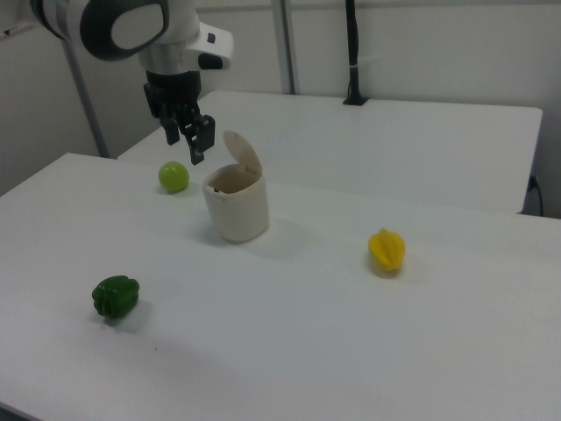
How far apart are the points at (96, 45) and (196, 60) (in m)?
0.148
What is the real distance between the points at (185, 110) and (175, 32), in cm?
12.8
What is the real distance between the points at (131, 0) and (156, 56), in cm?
11.2
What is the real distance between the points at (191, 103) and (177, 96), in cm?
2.6
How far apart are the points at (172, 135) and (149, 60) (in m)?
0.193
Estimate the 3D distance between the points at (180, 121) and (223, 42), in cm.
14.0
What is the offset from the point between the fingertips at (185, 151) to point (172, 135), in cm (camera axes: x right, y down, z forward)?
-2.2, -2.6, 0.3
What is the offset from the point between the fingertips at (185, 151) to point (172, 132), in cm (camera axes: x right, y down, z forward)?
-2.2, -3.0, 0.0
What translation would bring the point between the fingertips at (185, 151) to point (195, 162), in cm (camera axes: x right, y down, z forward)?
2.1, 2.1, -2.6
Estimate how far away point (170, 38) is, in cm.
67.6
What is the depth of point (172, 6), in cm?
64.4
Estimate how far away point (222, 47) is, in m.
0.712
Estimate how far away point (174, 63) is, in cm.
70.3
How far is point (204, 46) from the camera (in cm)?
70.3
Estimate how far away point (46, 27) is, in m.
0.643
